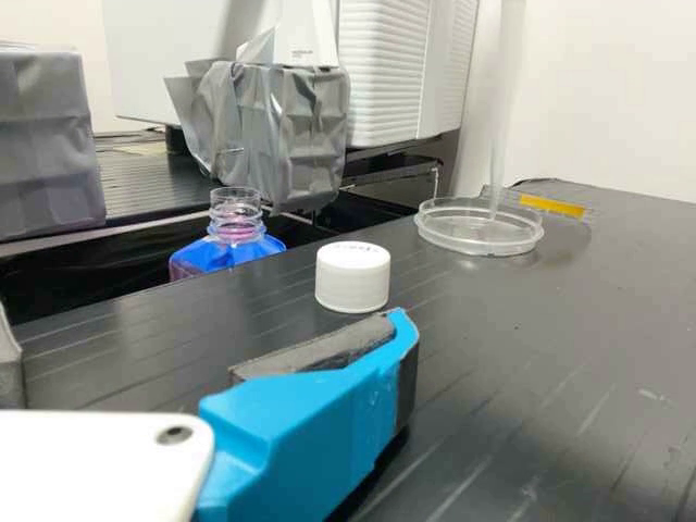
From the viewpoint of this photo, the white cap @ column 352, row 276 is 23.4 cm away.
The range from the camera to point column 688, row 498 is 13.8 cm.
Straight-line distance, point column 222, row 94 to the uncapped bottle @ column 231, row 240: 19.0 cm.
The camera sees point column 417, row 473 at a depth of 14.3 cm.
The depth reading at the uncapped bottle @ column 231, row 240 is 31.5 cm.
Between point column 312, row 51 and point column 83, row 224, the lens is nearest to point column 83, row 224.
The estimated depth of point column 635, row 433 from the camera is 16.4 cm.
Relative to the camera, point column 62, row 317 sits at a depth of 22.4 cm.
